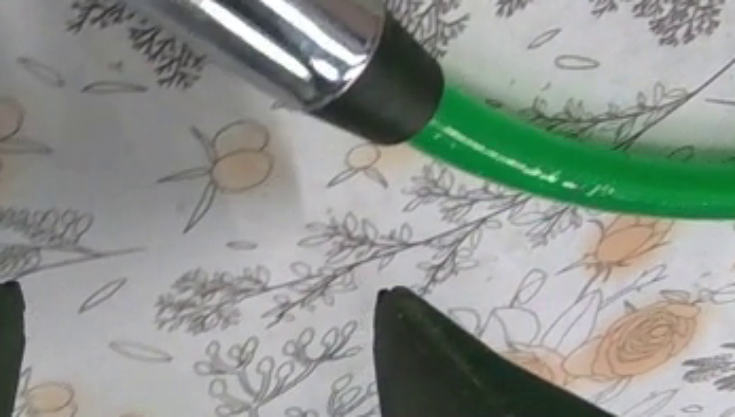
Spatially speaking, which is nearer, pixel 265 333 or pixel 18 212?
pixel 18 212

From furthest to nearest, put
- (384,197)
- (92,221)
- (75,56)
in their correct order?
(384,197) → (92,221) → (75,56)

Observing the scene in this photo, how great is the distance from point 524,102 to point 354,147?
0.033m

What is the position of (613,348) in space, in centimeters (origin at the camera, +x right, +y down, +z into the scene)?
(5.8, 3.4, 23.4)

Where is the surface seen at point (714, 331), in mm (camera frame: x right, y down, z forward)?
(85, 30, 244)

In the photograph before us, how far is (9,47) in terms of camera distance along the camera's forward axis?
0.131 m

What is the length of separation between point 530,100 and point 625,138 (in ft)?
0.086

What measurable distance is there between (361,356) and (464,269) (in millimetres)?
30

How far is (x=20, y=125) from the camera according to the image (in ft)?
0.458

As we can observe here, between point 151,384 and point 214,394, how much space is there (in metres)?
0.015

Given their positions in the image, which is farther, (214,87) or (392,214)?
(392,214)

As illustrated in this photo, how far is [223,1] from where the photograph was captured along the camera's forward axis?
4.69 inches

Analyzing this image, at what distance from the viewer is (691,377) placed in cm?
25.4

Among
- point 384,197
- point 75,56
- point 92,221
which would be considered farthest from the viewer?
point 384,197

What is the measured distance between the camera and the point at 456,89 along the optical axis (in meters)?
0.161

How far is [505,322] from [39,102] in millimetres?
119

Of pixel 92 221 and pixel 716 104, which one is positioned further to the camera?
pixel 716 104

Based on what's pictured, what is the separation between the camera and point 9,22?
0.128 meters

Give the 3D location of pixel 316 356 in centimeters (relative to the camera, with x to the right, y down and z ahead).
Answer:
(-1.2, 3.2, 20.0)

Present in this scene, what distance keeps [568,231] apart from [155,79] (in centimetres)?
9.8

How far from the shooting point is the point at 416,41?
0.145 metres

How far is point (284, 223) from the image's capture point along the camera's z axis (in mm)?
172

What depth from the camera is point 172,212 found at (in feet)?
0.530
